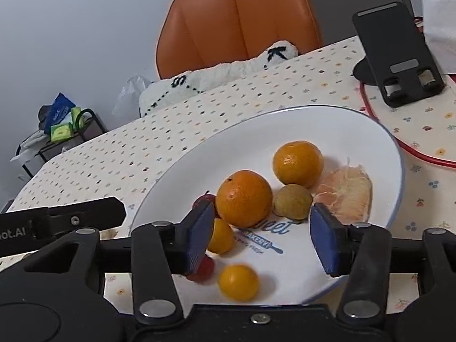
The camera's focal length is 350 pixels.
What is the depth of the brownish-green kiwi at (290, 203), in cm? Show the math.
True span ≈ 2.4 cm
Edges: (286, 218), (297, 185)
Apparent span = √((297 - 286)² + (218 - 185)²) = 35 px
Distance = focal length × true span / apparent span = 350 × 2.4 / 35 = 24.0 cm
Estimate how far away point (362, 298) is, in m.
0.060
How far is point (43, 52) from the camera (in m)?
1.753
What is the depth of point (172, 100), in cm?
83.3
